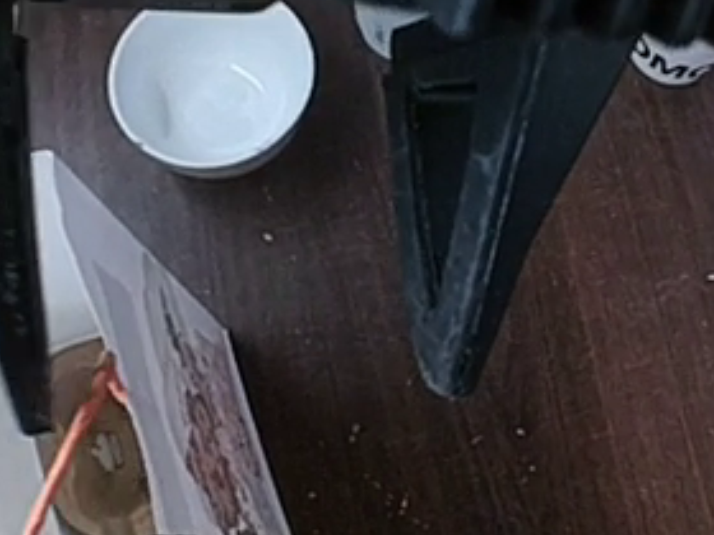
How distant is point <167, 253> from point <317, 436>?
a) 13.7 centimeters b) 25.9 centimeters c) 48.8 centimeters
a
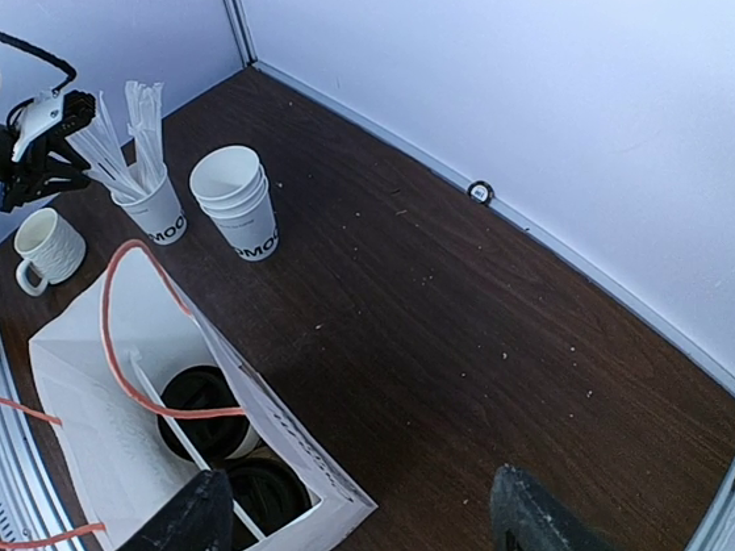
How distant is point <316, 437> from point <550, 422>?
a) 6.5 centimeters b) 13.0 centimeters c) 25.9 centimeters
c
